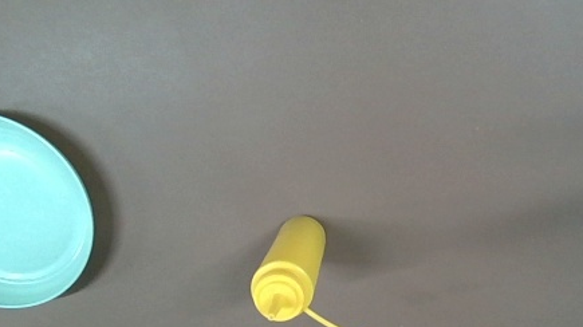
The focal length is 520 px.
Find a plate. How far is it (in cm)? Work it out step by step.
Location: (6, 205)
Endpoints: (7, 119), (7, 307)
Apparent span = 307 - 119 = 188 px
Real span ≈ 19.3 cm
Distance = focal length · real span / apparent span = 520 · 19.3 / 188 = 53.4 cm
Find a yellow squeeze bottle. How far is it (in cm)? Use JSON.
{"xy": [286, 278], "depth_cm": 39.4}
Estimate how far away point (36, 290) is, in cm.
53.2
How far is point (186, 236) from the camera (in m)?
0.532
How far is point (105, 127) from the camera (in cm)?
50.0
